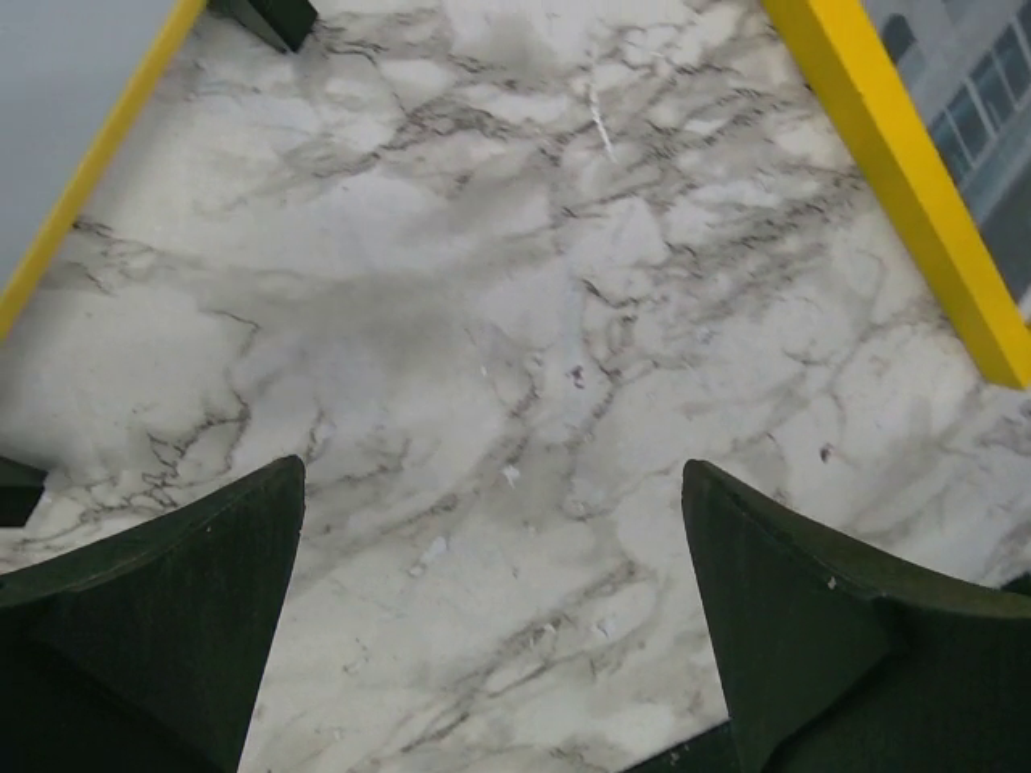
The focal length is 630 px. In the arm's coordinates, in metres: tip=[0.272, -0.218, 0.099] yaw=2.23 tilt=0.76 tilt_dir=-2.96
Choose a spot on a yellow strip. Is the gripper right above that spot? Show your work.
Yellow strip: pixel (832, 39)
Going straight down, the gripper lands at: (406, 400)
Offset right in the image ≈ 0.161 m
Offset up in the image ≈ 0.132 m
Image right, in the arm's axes = (cos(yaw), sin(yaw)) = (cos(2.23), sin(2.23)) = (-0.612, 0.790)
Image up, in the arm's axes = (-sin(yaw), cos(yaw)) = (-0.790, -0.612)
Move = offset right · image right + offset up · image up = 0.161 · (-0.612, 0.790) + 0.132 · (-0.790, -0.612) = (-0.203, 0.046) m
Goal = tip + move = (0.272, -0.218) + (-0.203, 0.046) = (0.069, -0.172) m
Length of the move = √((-0.203)² + 0.046²) = 0.208 m
Lined up (within 0.02 m)? 0.208 ≥ 0.02, so no
